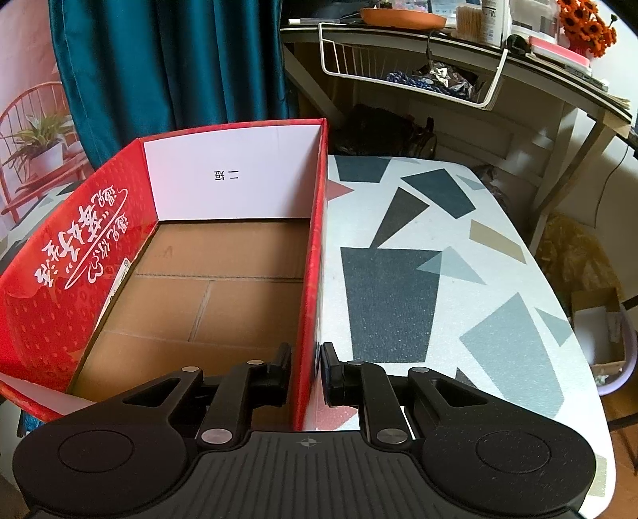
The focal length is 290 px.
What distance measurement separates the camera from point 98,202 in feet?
0.786

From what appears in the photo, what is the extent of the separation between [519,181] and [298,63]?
0.874 metres

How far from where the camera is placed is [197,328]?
0.244m

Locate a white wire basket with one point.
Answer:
(406,75)

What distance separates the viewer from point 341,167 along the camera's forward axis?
1.706ft

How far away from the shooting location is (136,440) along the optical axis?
5.2 cm

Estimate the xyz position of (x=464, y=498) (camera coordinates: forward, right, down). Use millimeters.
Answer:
(37, 29, 42)

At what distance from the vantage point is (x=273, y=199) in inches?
13.25

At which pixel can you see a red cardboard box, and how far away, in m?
(311, 279), 0.123 m

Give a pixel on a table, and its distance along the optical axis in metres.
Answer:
(398, 279), 0.321 metres

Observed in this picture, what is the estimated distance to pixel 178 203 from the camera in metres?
0.348

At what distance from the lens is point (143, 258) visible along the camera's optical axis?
320mm

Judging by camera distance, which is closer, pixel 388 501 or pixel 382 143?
pixel 388 501

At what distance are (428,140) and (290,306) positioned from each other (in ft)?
2.863

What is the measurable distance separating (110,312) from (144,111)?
446 mm

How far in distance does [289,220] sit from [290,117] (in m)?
0.489

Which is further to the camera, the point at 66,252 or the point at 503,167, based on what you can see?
the point at 503,167

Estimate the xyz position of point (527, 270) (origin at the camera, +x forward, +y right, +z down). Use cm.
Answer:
(32.6, 30.1, -0.6)

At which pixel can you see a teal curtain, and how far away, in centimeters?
[179, 59], 40.7 centimeters

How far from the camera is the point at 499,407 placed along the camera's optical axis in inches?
2.48

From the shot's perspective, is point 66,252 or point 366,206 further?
point 366,206
